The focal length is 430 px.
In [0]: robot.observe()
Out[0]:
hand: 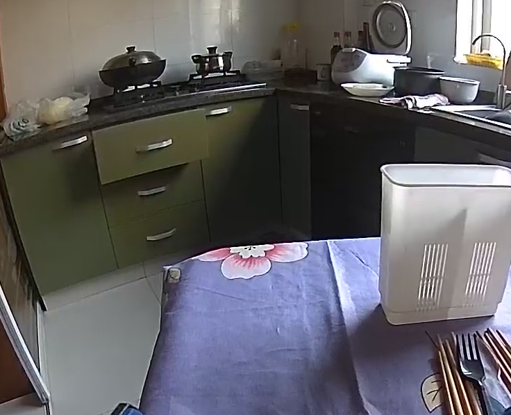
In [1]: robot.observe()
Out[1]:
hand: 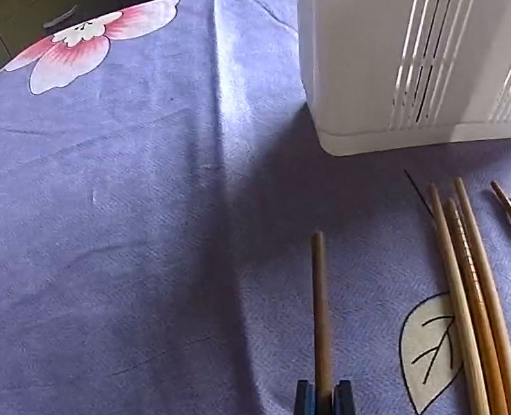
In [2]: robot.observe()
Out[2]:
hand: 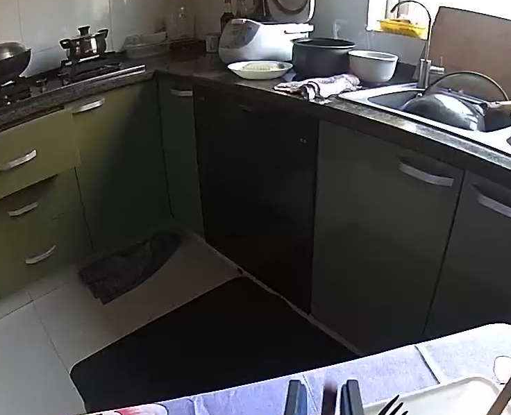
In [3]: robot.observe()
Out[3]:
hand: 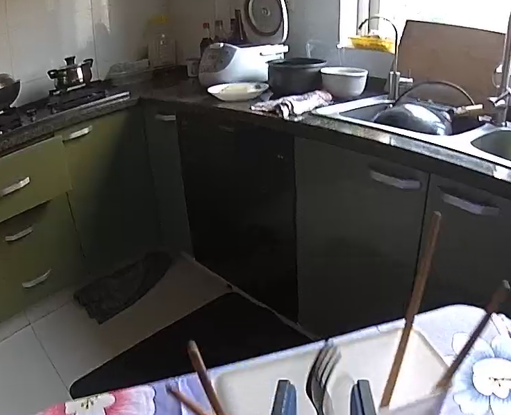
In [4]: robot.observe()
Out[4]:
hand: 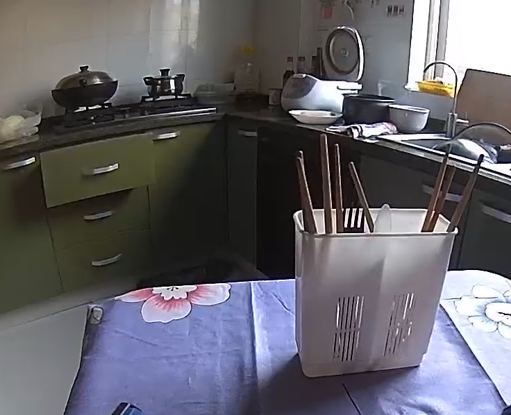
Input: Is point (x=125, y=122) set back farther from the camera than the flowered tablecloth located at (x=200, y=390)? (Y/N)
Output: Y
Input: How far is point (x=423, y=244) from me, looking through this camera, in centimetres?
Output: It's about 34.8 cm away.
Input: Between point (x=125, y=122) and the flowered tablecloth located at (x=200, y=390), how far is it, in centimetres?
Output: Somewhere around 157.6 cm.
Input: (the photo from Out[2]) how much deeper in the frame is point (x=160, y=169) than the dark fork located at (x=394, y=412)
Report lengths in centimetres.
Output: by 162.9 cm
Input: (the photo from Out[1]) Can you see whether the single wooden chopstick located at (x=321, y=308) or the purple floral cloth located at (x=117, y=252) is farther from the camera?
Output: I think the purple floral cloth.
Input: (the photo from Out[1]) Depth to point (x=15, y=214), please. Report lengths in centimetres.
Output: 21.2 cm.
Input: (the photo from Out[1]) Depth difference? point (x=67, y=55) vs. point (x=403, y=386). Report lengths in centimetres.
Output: The gap is 15.4 cm.
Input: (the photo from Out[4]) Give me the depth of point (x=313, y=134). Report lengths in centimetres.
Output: Around 144.4 cm.
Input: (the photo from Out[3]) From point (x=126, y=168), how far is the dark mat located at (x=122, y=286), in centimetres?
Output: My estimate is 51.2 cm.
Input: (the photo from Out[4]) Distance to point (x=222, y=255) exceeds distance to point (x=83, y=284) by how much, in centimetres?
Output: The gap is 35.9 cm.
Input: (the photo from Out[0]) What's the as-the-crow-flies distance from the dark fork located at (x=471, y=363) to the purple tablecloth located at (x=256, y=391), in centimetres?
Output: About 20.1 cm.
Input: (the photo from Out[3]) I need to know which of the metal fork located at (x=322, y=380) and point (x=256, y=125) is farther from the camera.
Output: Point (x=256, y=125) is deeper.
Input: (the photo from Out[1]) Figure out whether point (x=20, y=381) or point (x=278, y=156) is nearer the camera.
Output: Point (x=20, y=381) is closer to the camera.
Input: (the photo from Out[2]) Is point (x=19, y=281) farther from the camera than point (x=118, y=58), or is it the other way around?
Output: Point (x=118, y=58) is more distant.
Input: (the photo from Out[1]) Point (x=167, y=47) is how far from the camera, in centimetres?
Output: 27.4 cm, roughly.
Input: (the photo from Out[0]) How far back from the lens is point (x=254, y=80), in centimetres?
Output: That's 225.5 cm.
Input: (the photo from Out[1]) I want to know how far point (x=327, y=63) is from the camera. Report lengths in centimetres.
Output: Looks like 15.6 cm.
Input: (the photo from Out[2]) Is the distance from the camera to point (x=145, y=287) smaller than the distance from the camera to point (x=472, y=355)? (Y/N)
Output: N
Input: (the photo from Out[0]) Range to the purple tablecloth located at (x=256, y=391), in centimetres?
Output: It's 34.9 cm away.
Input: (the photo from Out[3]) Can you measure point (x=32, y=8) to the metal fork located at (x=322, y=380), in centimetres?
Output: Around 218.3 cm, point to point.
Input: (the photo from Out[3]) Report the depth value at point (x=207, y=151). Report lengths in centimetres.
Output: Somewhere near 147.1 cm.
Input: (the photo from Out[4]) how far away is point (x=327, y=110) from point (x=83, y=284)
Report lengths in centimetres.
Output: Looks like 130.1 cm.
